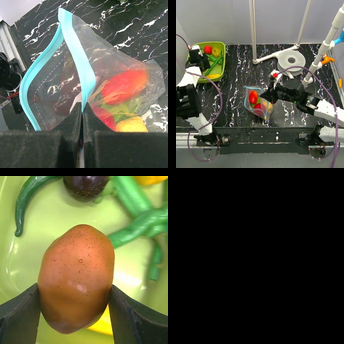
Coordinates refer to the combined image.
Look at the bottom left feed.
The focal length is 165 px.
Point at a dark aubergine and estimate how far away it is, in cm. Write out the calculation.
Location: (86, 183)
Edges: (67, 188), (103, 188)
Size in pixels = 103 - 67 = 36 px
True size ≈ 5.1 cm
Distance from the camera = focal length · true size / size in pixels = 165 · 5.1 / 36 = 23.4 cm
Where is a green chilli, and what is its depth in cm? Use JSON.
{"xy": [29, 199], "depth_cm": 25.5}
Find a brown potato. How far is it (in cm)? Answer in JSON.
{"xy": [79, 257], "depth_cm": 11.1}
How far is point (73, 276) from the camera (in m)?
0.11
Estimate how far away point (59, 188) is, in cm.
26.9
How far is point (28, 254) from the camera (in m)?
0.27
